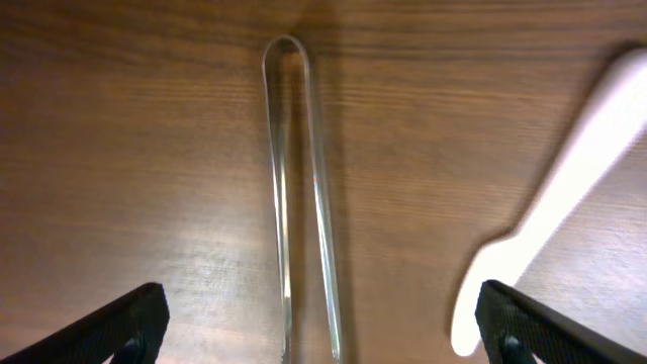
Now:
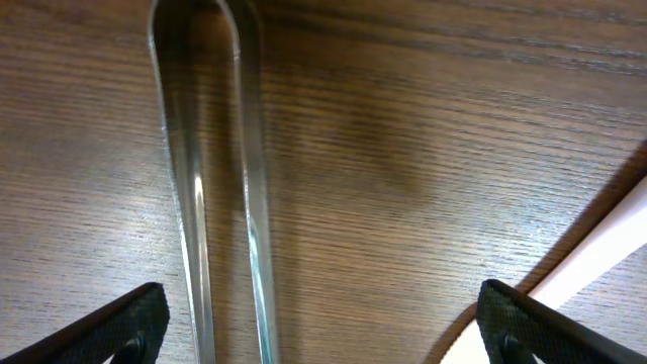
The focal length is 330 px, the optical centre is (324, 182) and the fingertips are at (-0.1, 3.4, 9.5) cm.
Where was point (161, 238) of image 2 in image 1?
[257, 198]
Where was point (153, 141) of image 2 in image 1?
[256, 132]
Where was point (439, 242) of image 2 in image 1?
[446, 190]
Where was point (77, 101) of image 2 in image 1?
[214, 111]
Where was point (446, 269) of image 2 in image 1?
[455, 213]
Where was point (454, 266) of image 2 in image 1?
[461, 210]
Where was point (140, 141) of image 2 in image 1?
[249, 133]
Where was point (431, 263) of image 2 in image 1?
[443, 208]
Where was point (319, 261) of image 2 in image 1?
[362, 210]
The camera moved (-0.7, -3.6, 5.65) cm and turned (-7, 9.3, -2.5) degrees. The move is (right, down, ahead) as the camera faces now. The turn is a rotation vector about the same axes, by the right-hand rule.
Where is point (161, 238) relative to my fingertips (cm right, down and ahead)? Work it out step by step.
Same point in image 1: (257, 198)
Lens distortion: small
Corrected for the turn = (257, 198) rotated by (7, -9.3, 2.5) degrees = (199, 153)
Shift in y = 153 − 238 = -85 px
Pixels from centre = 153 − 182 = -29 px
Depth = (focal length × move down − pixels from centre × move ahead) / shift = (330 × (-3.6) − (-29) × 5.65) / (-85) = (-1188 − (-163.85)) / (-85) = -1024.15 / (-85) = 12.0 cm
Right of the camera = (x − centre x) × depth / focal length = (161 − 324) × 12.0 / 330 = -5.9 cm
Down from the camera = (y − centre y) × depth / focal length = (238 − 182) × 12.0 / 330 = 2.0 cm
From the fingertips = (right, down, depth) − fingertips = (-5.9, 2.0, 12.0) − (-0.1, 3.4, 9.5) = (-5.8, -1.4, 2.5) cm
Between the fingers? no
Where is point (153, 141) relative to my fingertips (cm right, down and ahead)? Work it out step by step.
Same point in image 1: (256, 132)
Lens distortion: small
Corrected for the turn = (256, 132) rotated by (7, -9.3, 2.5) degrees = (198, 82)
Shift in y = 82 − 141 = -59 px
Pixels from centre = 82 − 182 = -100 px
Depth = (focal length × move down − pixels from centre × move ahead) / shift = (330 × (-3.6) − (-100) × 5.65) / (-59) = (-1188 − (-565)) / (-59) = -623 / (-59) = 10.6 cm
Right of the camera = (x − centre x) × depth / focal length = (153 − 324) × 10.6 / 330 = -5.5 cm
Down from the camera = (y − centre y) × depth / focal length = (141 − 182) × 10.6 / 330 = -1.3 cm
From the fingertips = (right, down, depth) − fingertips = (-5.5, -1.3, 10.6) − (-0.1, 3.4, 9.5) = (-5.4, -4.7, 1.1) cm
Between the fingers? no
